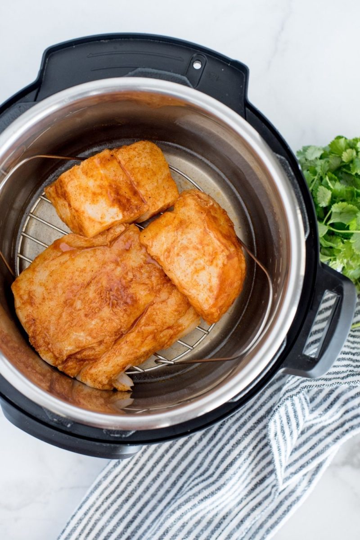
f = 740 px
need distance the metal trivet rack @ (54,229) to the seasoned meat piece @ (89,299)
Reply in plain English.
Answer:
Around 0.086 m, point to point.
How far does the camera sit from the metal trivet rack? Reply in plain English.
Answer:
I'd estimate 0.612 m.
Is pixel (227,292) in excess of 0.81 m from the lens? (yes/no)
Answer:
No.
If I'm looking through this camera, how far away is the seasoned meat piece @ (89,299)? Reply in plain English.
Answer:
It's roughly 0.558 m from the lens.
What's the distance between pixel (227,292) and pixel (237,381)? Reply in plain English.
Answer:
About 0.074 m apart.
What's the camera's distance to pixel (237,381)? Reply in plain English.
Answer:
Maybe 0.518 m.
Estimate how far pixel (10,305) lies from pixel (144,81) in the physical scene. Reply in plain English.
Answer:
Roughly 0.204 m in a straight line.
